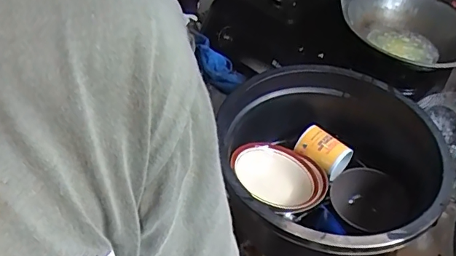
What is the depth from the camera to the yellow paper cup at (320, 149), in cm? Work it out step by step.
Opposite edges: (302, 132), (344, 169)
Actual size parallel to the image plane ≈ 11.9 cm
Size in pixels = √((344 - 302)² + (169 - 132)²) = 56 px
Focal length ≈ 480 px
Depth = focal length × actual size / size in pixels = 480 × 11.9 / 56 = 102.0 cm
